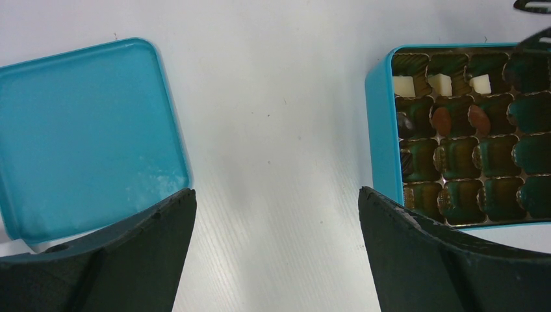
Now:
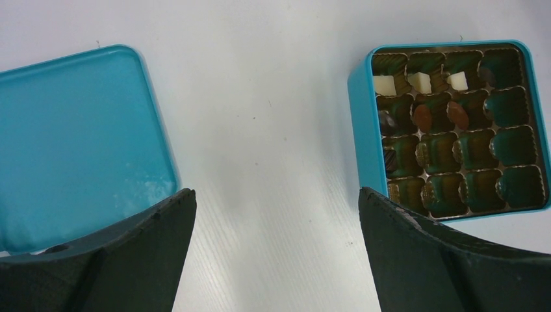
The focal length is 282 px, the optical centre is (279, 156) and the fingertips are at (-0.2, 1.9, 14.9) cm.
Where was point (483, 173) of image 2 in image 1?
[504, 181]
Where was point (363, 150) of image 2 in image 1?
[379, 152]
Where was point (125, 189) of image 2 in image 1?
[138, 183]
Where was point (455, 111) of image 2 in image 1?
[477, 115]
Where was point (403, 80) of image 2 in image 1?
[423, 81]
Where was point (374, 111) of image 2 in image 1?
[392, 112]
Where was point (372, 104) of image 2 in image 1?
[390, 105]
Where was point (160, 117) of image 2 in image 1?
[174, 112]
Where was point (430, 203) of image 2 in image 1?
[446, 209]
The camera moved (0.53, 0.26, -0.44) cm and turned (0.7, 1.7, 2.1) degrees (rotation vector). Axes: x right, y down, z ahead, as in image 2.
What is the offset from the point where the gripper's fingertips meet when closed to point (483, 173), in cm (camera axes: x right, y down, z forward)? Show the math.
Same point in image 1: (504, 181)
Lens distortion: small
With the camera's turn undone = (504, 181) rotated by (-0.7, -1.7, -2.1) degrees = (492, 176)
Shift in x = 492 − 483 = 9 px, too small to triangulate
Depth by eye ≈ 30.0 cm
Right of the camera ≈ 22.0 cm
Down from the camera ≈ 1.8 cm
Offset = (right, down, depth) − fingertips = (22.0, 1.8, 30.0) − (-0.2, 1.9, 14.9) = (22.2, -0.1, 15.1) cm
Would closing now pinch that exact spot? no
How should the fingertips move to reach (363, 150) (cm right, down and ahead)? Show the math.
Same point in image 1: (379, 152)
Lens distortion: small
With the camera's turn undone = (379, 152) rotated by (-0.7, -1.7, -2.1) degrees = (370, 152)
Shift in x = 370 − 363 = 7 px, too small to triangulate
Depth by eye ≈ 30.1 cm
Right of the camera = (x − centre x) × depth / focal length = (363 − 279) × 30.1 / 282 = 9.0 cm
Down from the camera = (y − centre y) × depth / focal length = (150 − 156) × 30.1 / 282 = -0.6 cm
Offset = (right, down, depth) − fingertips = (9.0, -0.6, 30.1) − (-0.2, 1.9, 14.9) = (9.2, -2.5, 15.2) cm
Would closing now pinch that exact spot? no
